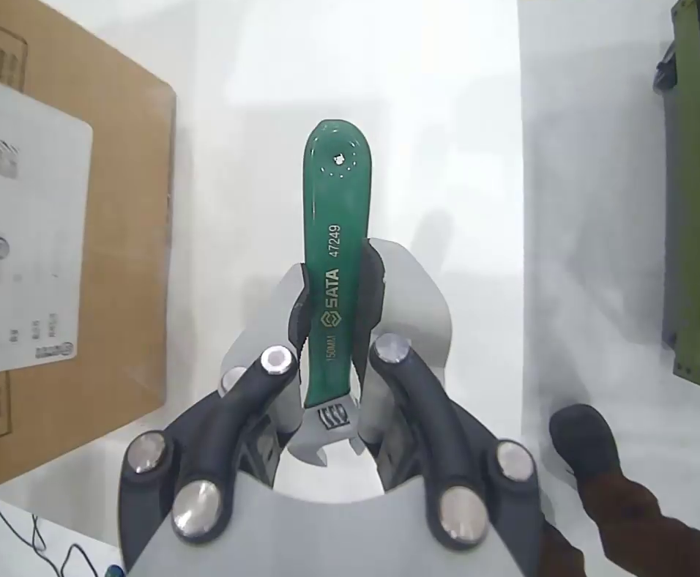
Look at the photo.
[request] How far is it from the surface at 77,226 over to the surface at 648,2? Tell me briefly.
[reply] About 109.7 centimetres.
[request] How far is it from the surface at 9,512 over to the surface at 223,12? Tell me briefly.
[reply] About 179.7 centimetres.
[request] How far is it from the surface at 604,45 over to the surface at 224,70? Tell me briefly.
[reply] About 87.3 centimetres.
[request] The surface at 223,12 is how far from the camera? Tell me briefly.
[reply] Roughly 22.9 centimetres from the viewpoint.
